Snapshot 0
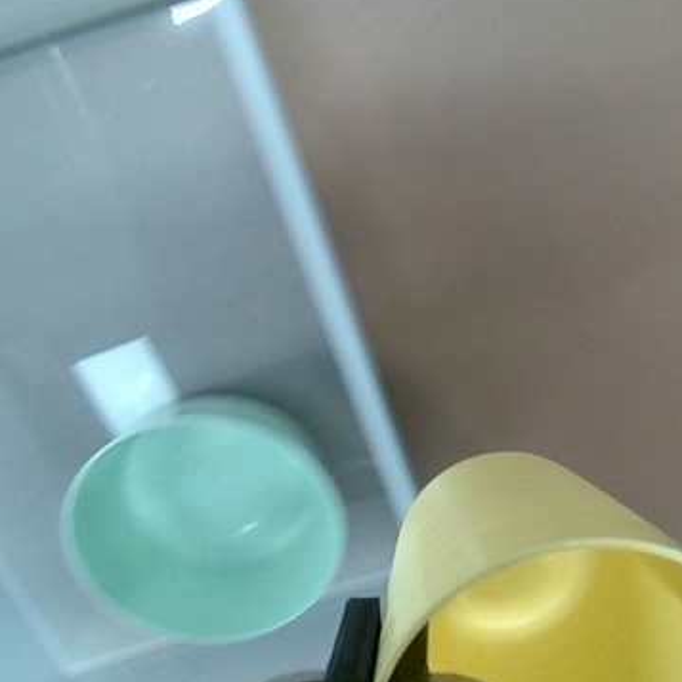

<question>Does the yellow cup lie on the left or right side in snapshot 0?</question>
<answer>Right</answer>
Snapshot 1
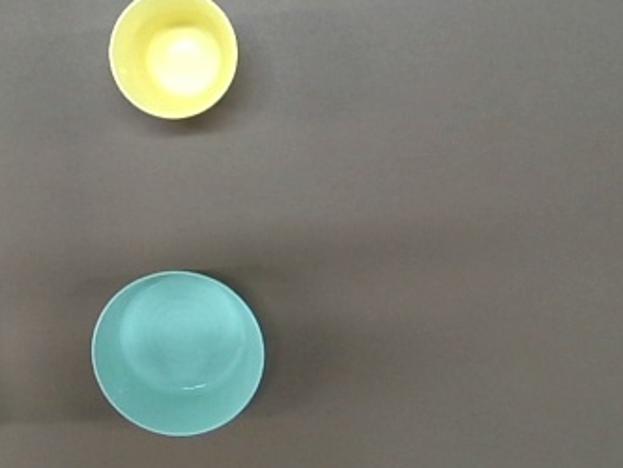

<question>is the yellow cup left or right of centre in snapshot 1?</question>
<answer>Left</answer>
